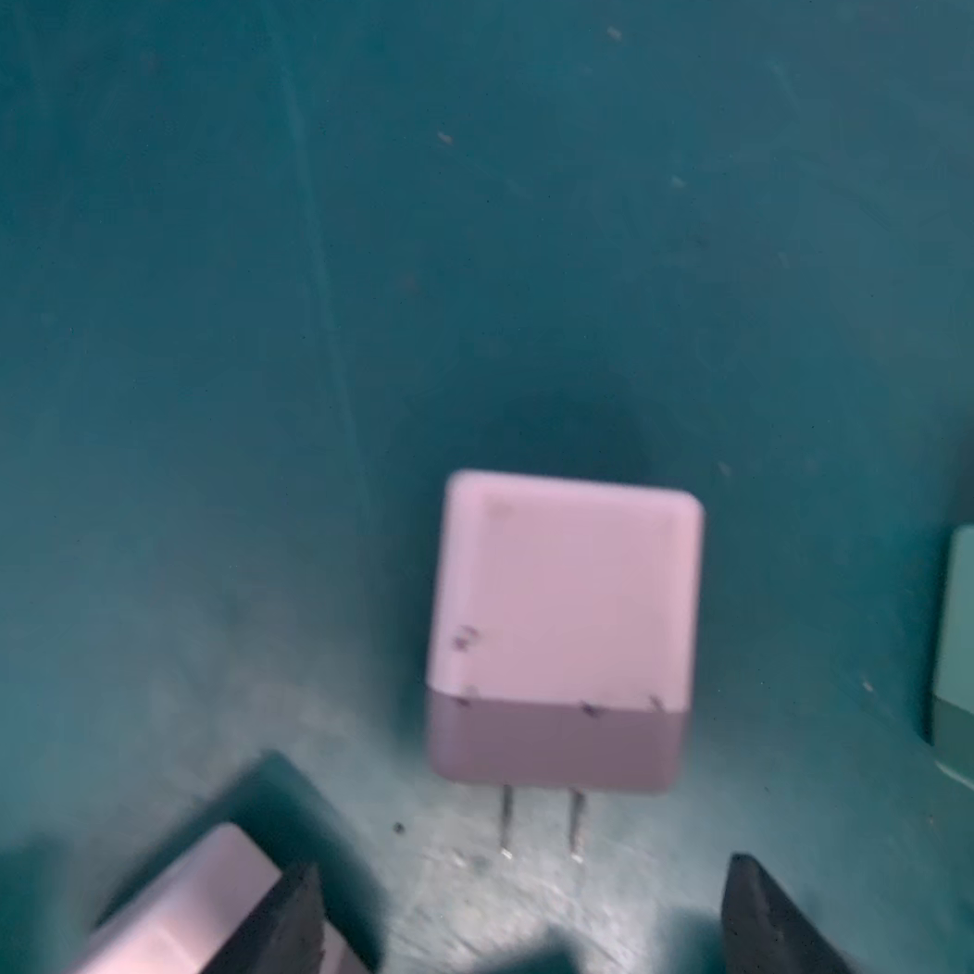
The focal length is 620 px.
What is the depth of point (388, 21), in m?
0.109
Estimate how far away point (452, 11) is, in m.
0.109
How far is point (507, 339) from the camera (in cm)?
11.5
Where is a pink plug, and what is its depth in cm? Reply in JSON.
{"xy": [563, 628], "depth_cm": 9.6}
